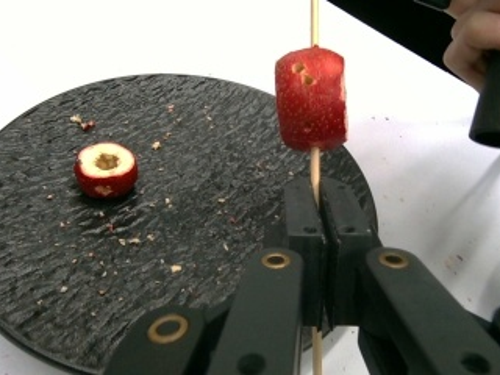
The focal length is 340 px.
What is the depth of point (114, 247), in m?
0.160
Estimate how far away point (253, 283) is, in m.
0.065
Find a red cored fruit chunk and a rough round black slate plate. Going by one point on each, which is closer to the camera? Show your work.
Red cored fruit chunk: at (105, 163), depth ≈ 17.7 cm
Rough round black slate plate: at (66, 257), depth ≈ 14.8 cm
Compare the depths: 14.8 < 17.7
Closer to the camera: rough round black slate plate
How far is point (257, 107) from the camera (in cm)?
25.4
